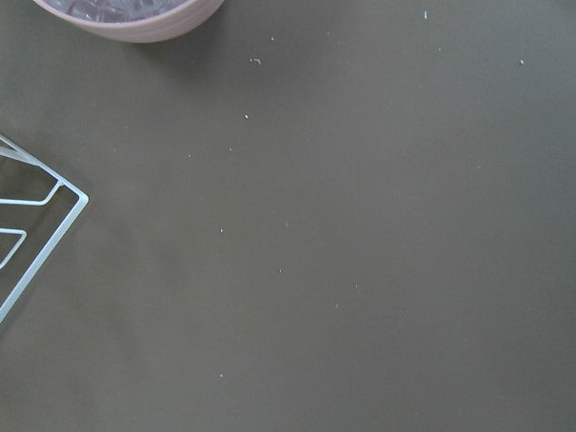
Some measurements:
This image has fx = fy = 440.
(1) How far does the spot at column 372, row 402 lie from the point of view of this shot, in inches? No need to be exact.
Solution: ~15in
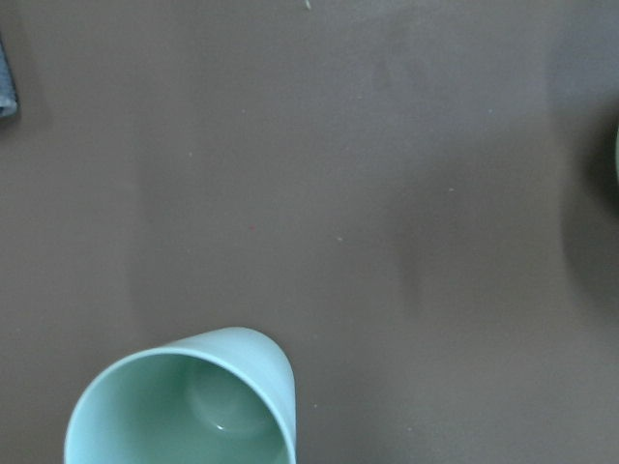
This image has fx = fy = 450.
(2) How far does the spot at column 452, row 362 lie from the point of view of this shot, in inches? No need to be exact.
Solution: ~9in
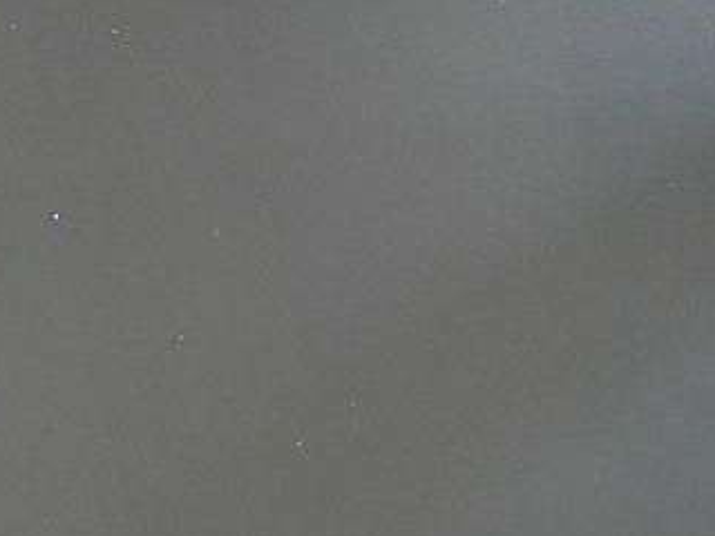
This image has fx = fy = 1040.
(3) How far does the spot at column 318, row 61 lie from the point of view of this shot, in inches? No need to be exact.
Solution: ~16in
